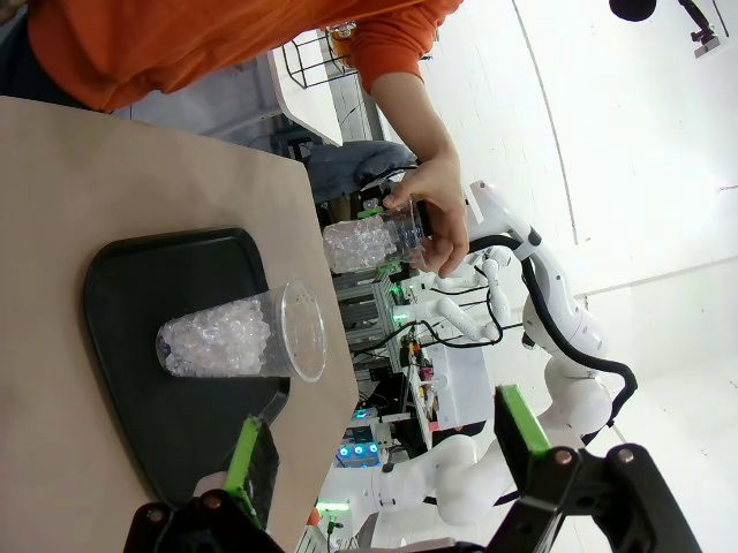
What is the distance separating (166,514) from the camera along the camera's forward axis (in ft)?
0.282

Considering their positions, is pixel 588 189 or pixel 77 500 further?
pixel 588 189

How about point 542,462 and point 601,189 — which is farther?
point 601,189

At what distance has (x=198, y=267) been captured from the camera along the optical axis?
450 millimetres

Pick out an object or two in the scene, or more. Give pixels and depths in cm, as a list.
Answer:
- black tray (128, 289): 33.0 cm
- iced cup (236, 339): 32.7 cm

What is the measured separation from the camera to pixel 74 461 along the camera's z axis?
0.235m

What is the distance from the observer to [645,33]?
3020 millimetres

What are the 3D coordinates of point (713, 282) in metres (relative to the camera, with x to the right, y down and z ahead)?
(3.623, -0.176, 3.498)

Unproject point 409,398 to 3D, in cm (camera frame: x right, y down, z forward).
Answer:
(20.5, 69.2, 283.5)

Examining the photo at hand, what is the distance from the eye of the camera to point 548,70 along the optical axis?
3.403 metres

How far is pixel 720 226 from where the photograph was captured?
3.337 m

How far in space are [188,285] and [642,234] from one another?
431.9 cm

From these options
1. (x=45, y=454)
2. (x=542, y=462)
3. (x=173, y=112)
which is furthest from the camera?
(x=173, y=112)

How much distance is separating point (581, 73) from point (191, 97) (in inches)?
137.60

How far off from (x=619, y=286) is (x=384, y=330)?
270.4 cm

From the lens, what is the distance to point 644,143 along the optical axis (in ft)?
11.027

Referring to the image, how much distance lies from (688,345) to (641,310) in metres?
0.800

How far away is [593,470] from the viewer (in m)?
0.099
